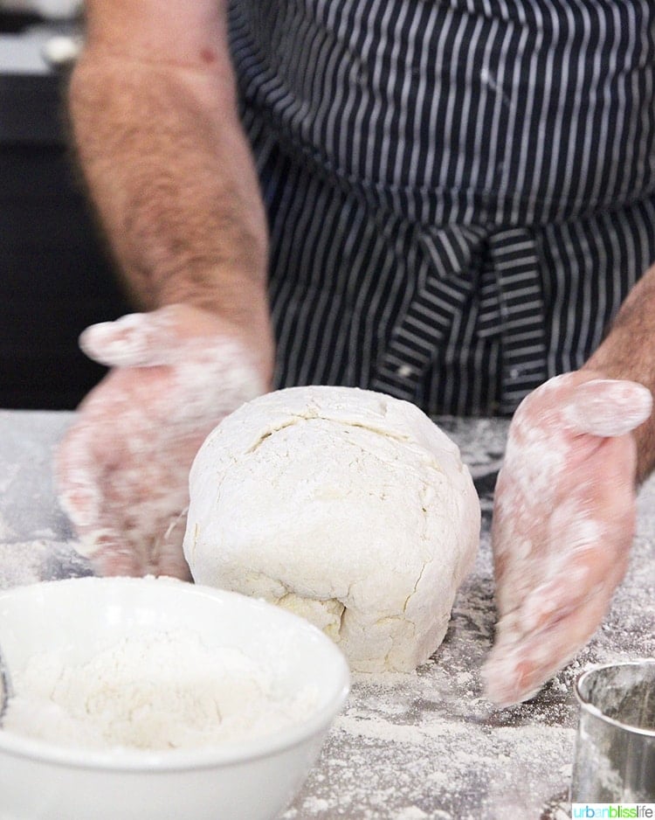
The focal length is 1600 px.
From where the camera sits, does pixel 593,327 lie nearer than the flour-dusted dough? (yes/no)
No.
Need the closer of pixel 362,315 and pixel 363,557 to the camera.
Pixel 363,557.
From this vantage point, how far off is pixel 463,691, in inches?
About 39.9 inches.
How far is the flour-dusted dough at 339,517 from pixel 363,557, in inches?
About 1.1 inches.
